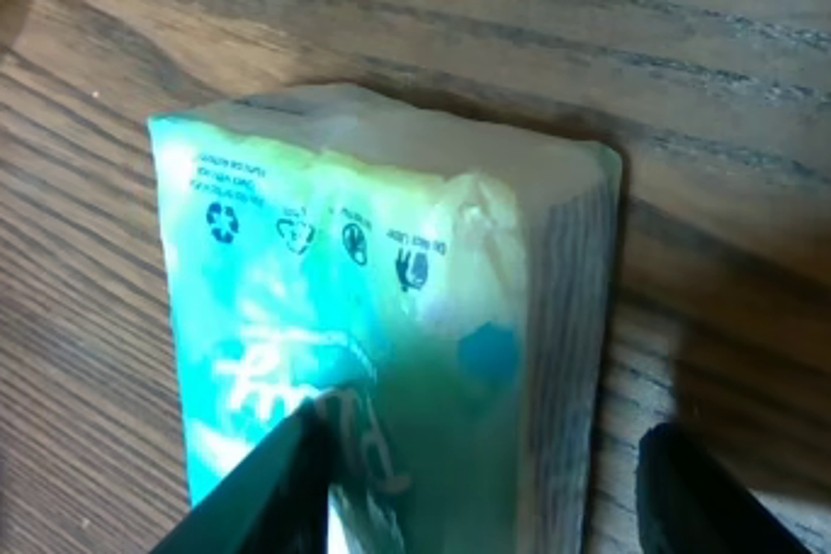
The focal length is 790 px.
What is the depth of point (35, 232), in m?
0.15
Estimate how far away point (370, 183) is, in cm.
7.9
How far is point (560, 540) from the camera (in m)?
0.10
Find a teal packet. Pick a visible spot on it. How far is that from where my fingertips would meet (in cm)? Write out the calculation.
Where the fingertips would meet: at (504, 460), depth ≈ 9.5 cm
Teal packet: at (392, 232), depth ≈ 7.8 cm
Forward = object depth − fingertip depth = 7.8 − 9.5 = -1.7 cm
Right of the fingertips ≈ -1.1 cm
Down from the fingertips ≈ -2.9 cm
Distance = √(forward² + right² + down²) = √((-1.7)² + (-1.1)² + (-2.9)²) = 3.5 cm
